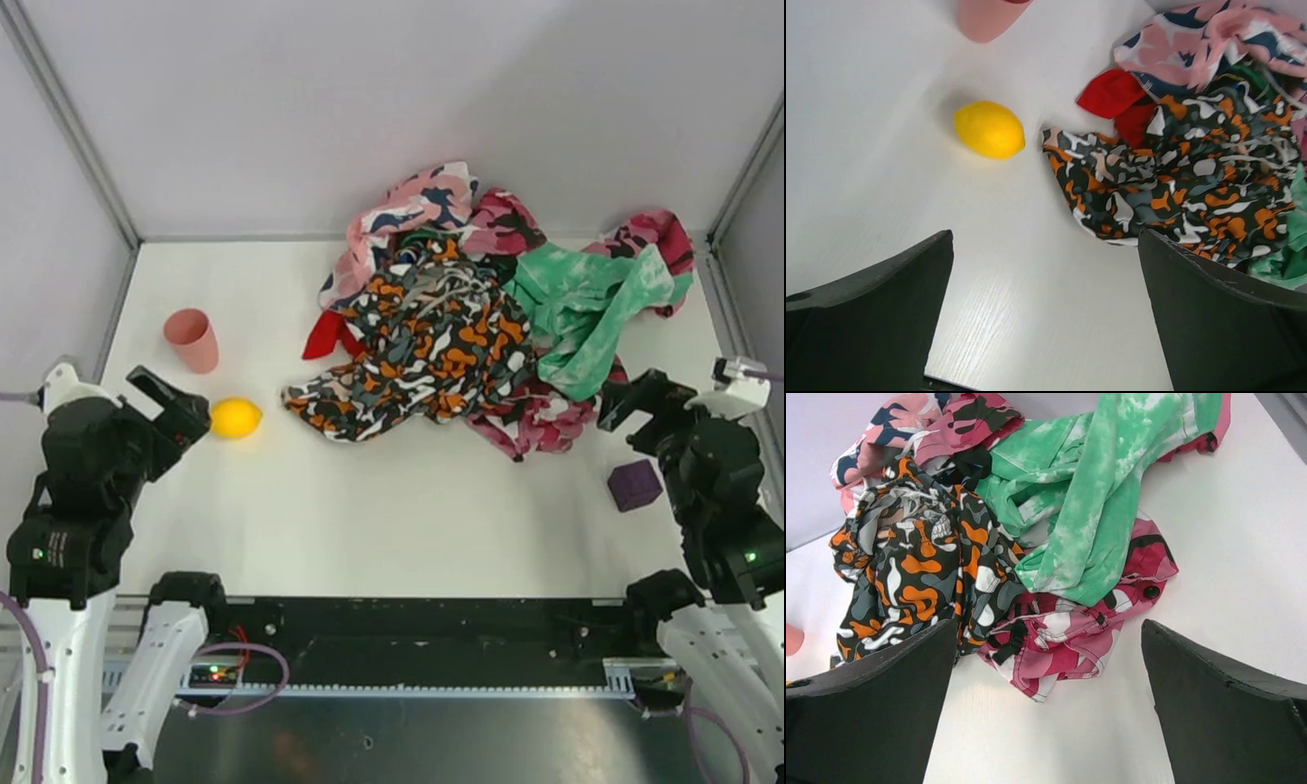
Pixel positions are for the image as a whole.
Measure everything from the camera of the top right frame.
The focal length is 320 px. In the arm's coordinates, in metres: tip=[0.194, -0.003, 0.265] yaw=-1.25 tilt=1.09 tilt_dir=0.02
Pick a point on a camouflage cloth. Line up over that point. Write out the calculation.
Camouflage cloth: at (1177, 179)
Going straight down, the gripper lands at: (940, 238)
Error right in the image ≈ 0.286 m
Error up in the image ≈ 0.077 m
Image right, in the arm's axes = (cos(yaw), sin(yaw)) = (cos(-1.25), sin(-1.25)) = (0.315, -0.949)
Image up, in the arm's axes = (-sin(yaw), cos(yaw)) = (0.949, 0.315)
Move = error right · image right + error up · image up = 0.286 · (0.315, -0.949) + 0.077 · (0.949, 0.315) = (0.163, -0.247) m
Target = tip + move = (0.194, -0.003) + (0.163, -0.247) = (0.357, -0.250) m
Length of the move = √(0.163² + (-0.247)²) = 0.296 m
Lined up already (within 0.02 m)? 0.296 ≥ 0.02, so no
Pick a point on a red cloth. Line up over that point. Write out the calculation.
Red cloth: at (1116, 99)
Going straight down, the gripper lands at: (940, 238)
Error right in the image ≈ 0.243 m
Error up in the image ≈ 0.209 m
Image right, in the arm's axes = (cos(yaw), sin(yaw)) = (cos(-1.25), sin(-1.25)) = (0.315, -0.949)
Image up, in the arm's axes = (-sin(yaw), cos(yaw)) = (0.949, 0.315)
Move = error right · image right + error up · image up = 0.243 · (0.315, -0.949) + 0.209 · (0.949, 0.315) = (0.275, -0.165) m
Target = tip + move = (0.194, -0.003) + (0.275, -0.165) = (0.469, -0.168) m
Length of the move = √(0.275² + (-0.165)²) = 0.321 m
Lined up already (within 0.02 m)? 0.321 ≥ 0.02, so no
